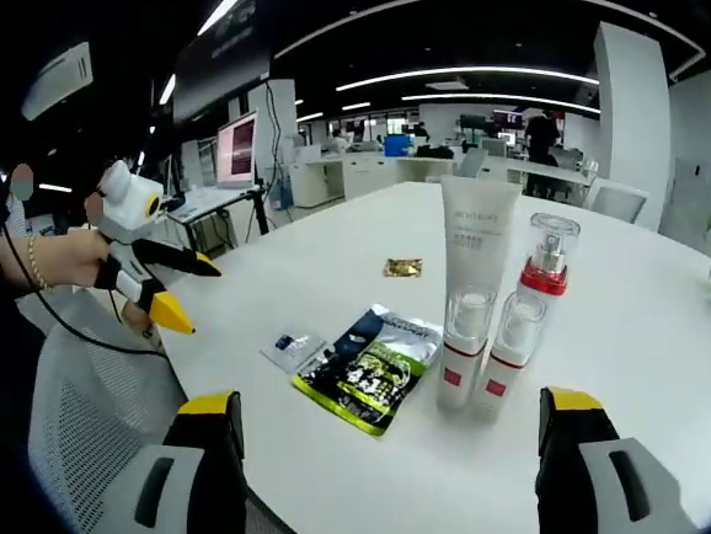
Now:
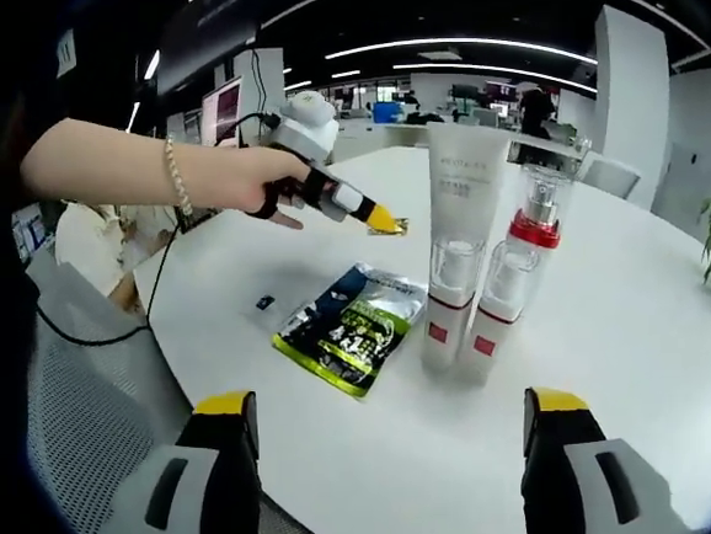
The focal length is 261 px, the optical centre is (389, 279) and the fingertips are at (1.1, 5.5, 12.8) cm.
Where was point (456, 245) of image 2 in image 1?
[470, 298]
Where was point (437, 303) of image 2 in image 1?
[452, 351]
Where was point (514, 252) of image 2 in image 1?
[524, 303]
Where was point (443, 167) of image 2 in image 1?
[457, 220]
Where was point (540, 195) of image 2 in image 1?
[549, 245]
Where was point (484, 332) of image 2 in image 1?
[495, 376]
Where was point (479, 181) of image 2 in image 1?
[490, 233]
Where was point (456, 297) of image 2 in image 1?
[470, 345]
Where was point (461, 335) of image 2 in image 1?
[474, 379]
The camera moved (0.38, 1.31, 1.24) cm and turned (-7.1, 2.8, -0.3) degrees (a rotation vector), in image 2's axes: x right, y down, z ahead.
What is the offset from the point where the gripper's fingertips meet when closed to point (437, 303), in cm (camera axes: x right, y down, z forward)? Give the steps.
Same point in image 1: (452, 351)
Lens distortion: too large to triangulate
Estimated depth ≈ 17.5 cm
Right of the camera = (x − centre x) × depth / focal length = (437 − 389) × 17.5 / 261 = 3.2 cm
Down from the camera = (y − centre y) × depth / focal length = (303 − 279) × 17.5 / 261 = 1.6 cm
Offset = (right, down, depth) − fingertips = (3.2, 1.6, 17.5) − (1.1, 5.5, 12.8) = (2.1, -3.9, 4.7) cm
Would the fingertips close on that exact spot? no
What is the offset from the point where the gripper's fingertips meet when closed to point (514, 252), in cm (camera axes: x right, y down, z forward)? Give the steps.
Same point in image 1: (524, 303)
Lens distortion: too large to triangulate
Estimated depth ≈ 14.6 cm
Right of the camera ≈ 7.7 cm
Down from the camera ≈ -1.6 cm
Offset = (right, down, depth) − fingertips = (7.7, -1.6, 14.6) − (1.1, 5.5, 12.8) = (6.6, -7.1, 1.8) cm
Would the fingertips close on that exact spot? no
